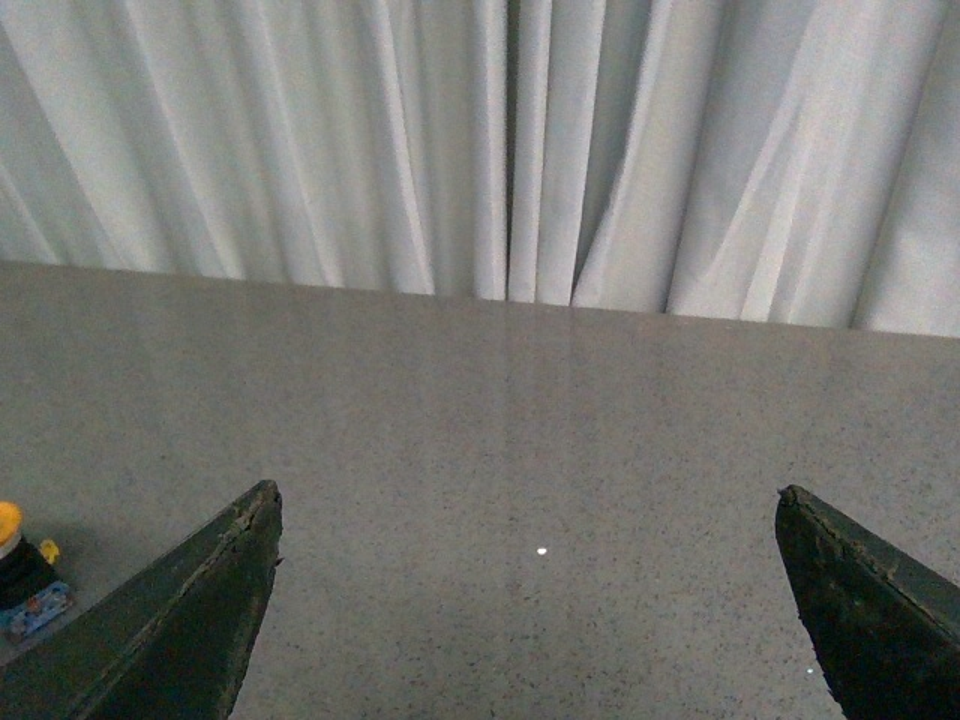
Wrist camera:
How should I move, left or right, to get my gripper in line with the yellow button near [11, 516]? left
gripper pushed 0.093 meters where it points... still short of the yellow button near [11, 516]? Yep.
